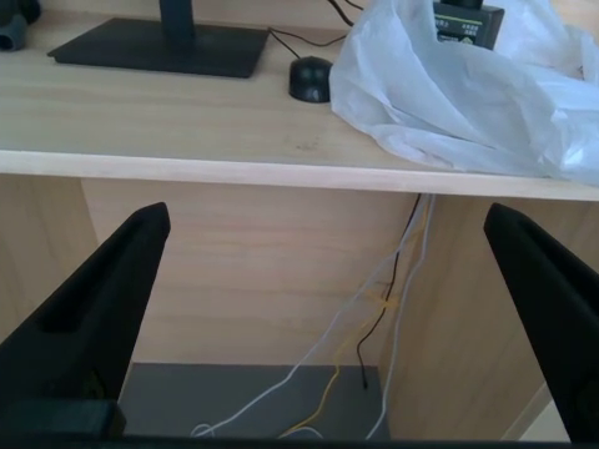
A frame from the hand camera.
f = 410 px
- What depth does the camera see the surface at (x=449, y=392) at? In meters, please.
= 0.756
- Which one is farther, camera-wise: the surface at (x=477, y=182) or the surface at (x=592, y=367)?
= surface at (x=477, y=182)
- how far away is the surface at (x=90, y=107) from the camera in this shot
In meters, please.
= 0.359
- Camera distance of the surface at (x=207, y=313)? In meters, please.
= 1.074
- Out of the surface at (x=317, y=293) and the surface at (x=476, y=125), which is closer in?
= surface at (x=476, y=125)
